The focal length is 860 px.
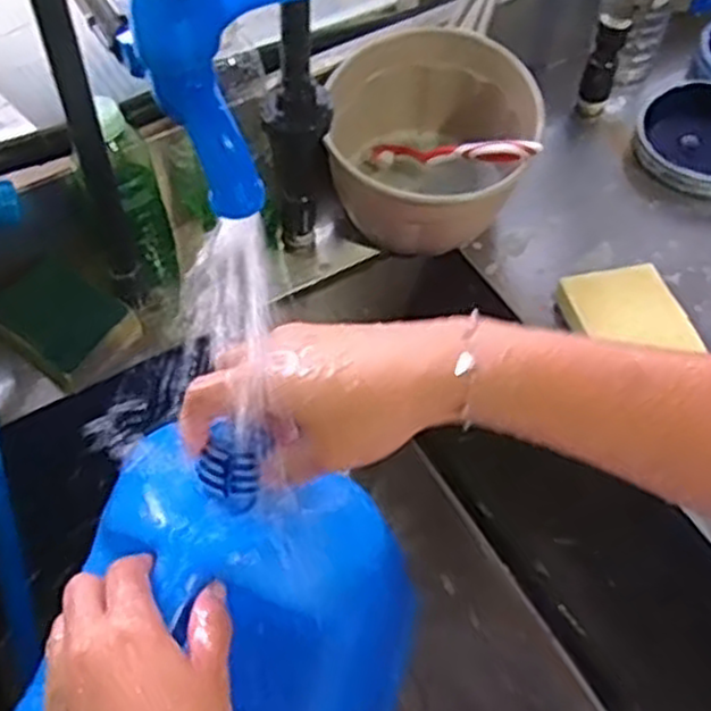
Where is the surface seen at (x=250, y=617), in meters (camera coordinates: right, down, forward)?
(-0.051, 0.125, 0.415)

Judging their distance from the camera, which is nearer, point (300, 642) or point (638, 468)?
point (638, 468)

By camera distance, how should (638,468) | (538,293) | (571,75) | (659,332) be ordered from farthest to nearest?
1. (571,75)
2. (538,293)
3. (659,332)
4. (638,468)

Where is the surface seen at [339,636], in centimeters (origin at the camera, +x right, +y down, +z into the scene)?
(-0.9, 14.7, 45.7)

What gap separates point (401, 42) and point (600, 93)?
0.658ft

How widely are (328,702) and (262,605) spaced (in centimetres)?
7.4

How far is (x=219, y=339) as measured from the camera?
1.279 feet

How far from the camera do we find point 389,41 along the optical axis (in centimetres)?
69.0

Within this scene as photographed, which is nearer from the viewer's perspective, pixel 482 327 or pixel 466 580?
pixel 482 327

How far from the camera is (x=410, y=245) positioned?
0.681 m

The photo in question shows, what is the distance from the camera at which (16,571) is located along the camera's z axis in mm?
631

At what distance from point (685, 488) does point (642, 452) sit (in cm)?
2.3

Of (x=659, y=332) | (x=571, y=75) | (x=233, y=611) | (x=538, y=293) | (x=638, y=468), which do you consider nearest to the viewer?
(x=638, y=468)

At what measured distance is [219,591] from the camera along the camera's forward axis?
41.6 cm

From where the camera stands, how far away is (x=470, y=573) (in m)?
0.903

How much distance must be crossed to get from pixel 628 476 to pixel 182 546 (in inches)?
8.26

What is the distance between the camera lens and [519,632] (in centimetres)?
88.8

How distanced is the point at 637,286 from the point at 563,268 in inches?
2.75

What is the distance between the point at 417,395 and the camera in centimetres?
36.3

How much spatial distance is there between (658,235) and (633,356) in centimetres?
40.3

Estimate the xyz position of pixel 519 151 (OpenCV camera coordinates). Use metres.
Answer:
(0.119, -0.149, 0.630)

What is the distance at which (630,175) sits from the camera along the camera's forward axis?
77.6 cm

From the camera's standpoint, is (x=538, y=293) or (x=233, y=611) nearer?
(x=233, y=611)
